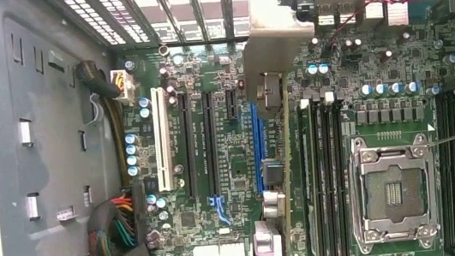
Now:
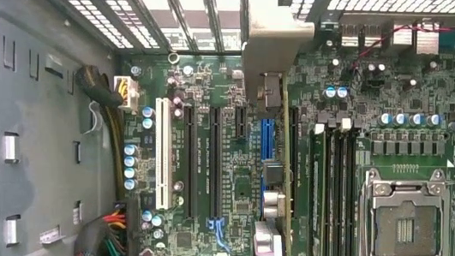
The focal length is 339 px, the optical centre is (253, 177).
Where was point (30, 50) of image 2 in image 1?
[34, 46]
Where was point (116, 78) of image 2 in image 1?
[112, 72]
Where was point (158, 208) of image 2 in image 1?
[161, 190]
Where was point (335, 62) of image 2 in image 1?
[314, 40]
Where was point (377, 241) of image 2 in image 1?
[368, 205]
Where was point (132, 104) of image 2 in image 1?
[129, 95]
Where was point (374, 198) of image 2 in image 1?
[361, 165]
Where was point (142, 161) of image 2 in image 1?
[143, 149]
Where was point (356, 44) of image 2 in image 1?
[332, 22]
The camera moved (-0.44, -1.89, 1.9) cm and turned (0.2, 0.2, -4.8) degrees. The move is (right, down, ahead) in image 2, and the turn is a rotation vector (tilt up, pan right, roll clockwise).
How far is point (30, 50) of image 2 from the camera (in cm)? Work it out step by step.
Match in image 1: (34, 46)
Lens distortion: small
Corrected for the turn = (34, 46) rotated by (-0.2, -0.2, 4.8) degrees = (44, 29)
Shift in y = 29 - 50 = -21 px
Pixels from centre = 29 - 177 = -148 px
Depth = (focal length * move down - pixels from centre * move ahead) / shift = (339 * (-1.89) - (-148) * 1.9) / (-21) = (-640.71 - (-281.2)) / (-21) = -359.51 / (-21) = 17.1 cm
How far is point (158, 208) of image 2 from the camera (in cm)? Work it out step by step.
Match in image 1: (161, 190)
Lens distortion: small
Corrected for the turn = (161, 190) rotated by (-0.2, -0.2, 4.8) degrees = (159, 183)
Shift in y = 183 - 208 = -25 px
Pixels from centre = 183 - 177 = 6 px
Depth = (focal length * move down - pixels from centre * move ahead) / shift = (339 * (-1.89) - 6 * 1.9) / (-25) = (-640.71 - 11.4) / (-25) = -652.11 / (-25) = 26.1 cm
